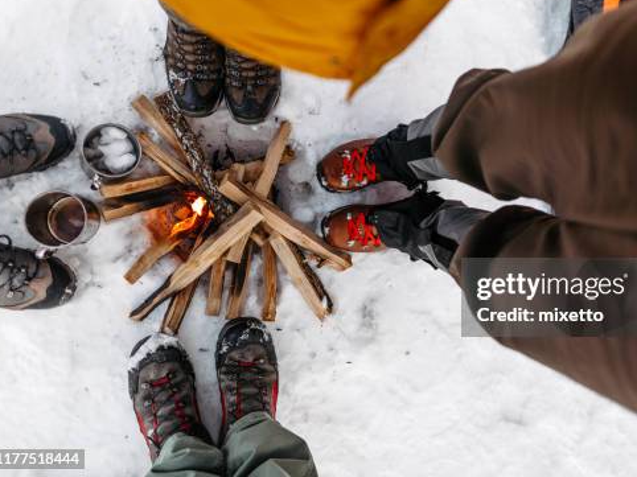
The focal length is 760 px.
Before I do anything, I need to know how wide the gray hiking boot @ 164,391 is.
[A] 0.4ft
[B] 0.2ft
A
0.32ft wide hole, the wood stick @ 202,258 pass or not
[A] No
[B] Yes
B
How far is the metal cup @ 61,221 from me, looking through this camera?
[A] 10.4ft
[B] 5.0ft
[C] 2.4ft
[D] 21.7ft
B
